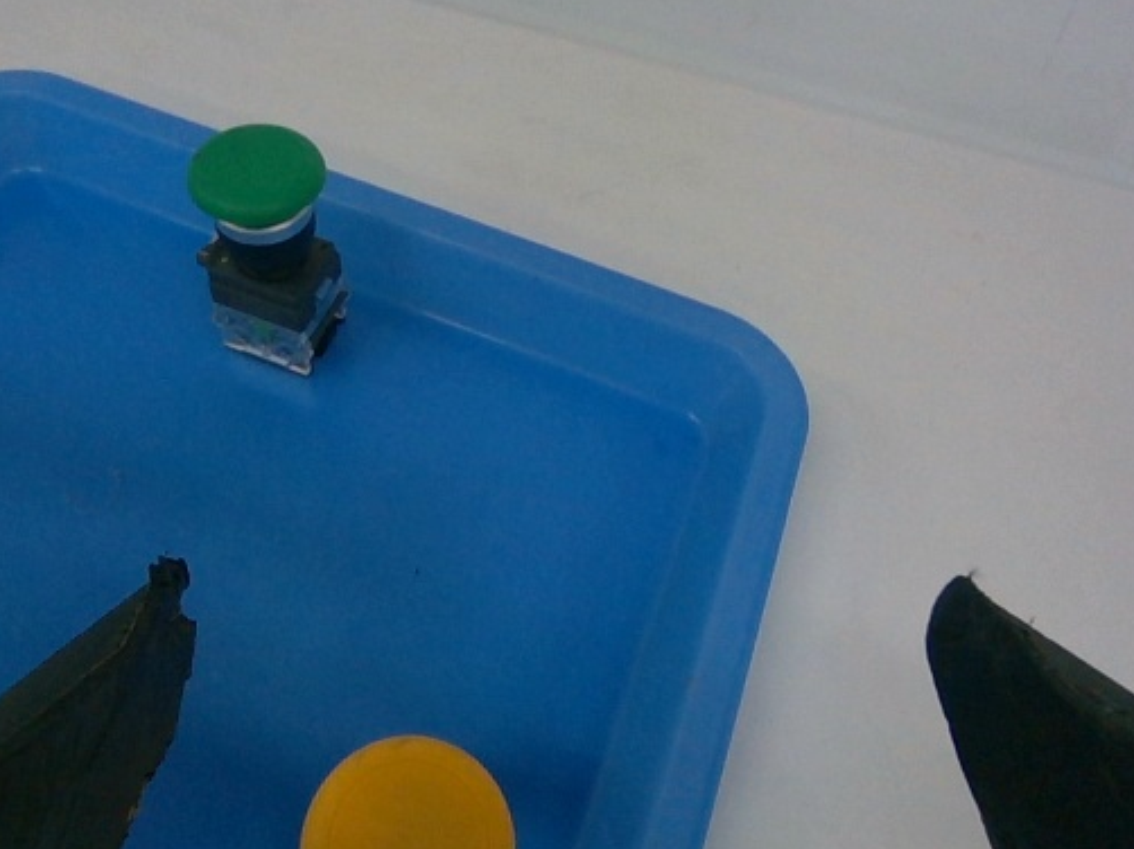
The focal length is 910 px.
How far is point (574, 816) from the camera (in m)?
0.229
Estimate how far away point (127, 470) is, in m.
0.277
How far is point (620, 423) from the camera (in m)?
0.299
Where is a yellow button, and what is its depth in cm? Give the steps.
Position in the image: (410, 834)
Edges: (301, 833), (513, 833)
Size in the image = 513 - 301 = 212 px
Physical size ≈ 3.7 cm
Depth = focal length * physical size / size in the image = 910 * 3.7 / 212 = 15.9 cm
